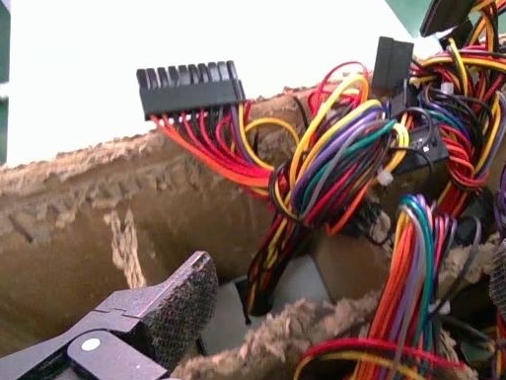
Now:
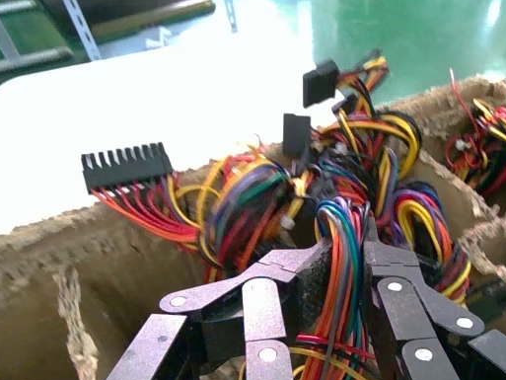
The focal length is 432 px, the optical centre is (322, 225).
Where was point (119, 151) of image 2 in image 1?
[183, 68]
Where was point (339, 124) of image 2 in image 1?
[451, 59]
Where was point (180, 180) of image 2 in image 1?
[250, 110]
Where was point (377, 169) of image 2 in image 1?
[484, 118]
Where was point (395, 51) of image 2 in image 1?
out of view
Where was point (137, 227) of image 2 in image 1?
[199, 163]
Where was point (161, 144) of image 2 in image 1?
[231, 63]
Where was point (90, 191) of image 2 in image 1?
[148, 117]
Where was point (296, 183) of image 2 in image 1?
[398, 130]
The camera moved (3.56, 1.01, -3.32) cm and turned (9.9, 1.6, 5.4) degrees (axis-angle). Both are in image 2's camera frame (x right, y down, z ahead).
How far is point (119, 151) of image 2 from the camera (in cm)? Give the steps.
In image 1: (183, 68)
Lens distortion: small
With the camera's turn undone = (183, 68) rotated by (-9.9, -1.6, -5.4) degrees = (166, 161)
Shift in x = 166 - 119 = 47 px
Pixels from centre = 166 - 322 = -156 px
Depth = (focal length * move right - pixels from centre * move ahead) / shift = (432 * 3.56 - (-156) * (-3.32)) / 47 = (1537.92 - 517.92) / 47 = 1020 / 47 = 21.7 cm
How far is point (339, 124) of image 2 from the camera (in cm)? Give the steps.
In image 1: (451, 59)
Lens distortion: small
With the camera's turn undone = (451, 59) rotated by (-9.9, -1.6, -5.4) degrees = (420, 131)
Shift in x = 420 - 339 = 81 px
Pixels from centre = 420 - 322 = 98 px
Depth = (focal length * move right - pixels from centre * move ahead) / shift = (432 * 3.56 - 98 * (-3.32)) / 81 = (1537.92 - (-325.36)) / 81 = 1863.28 / 81 = 23.0 cm
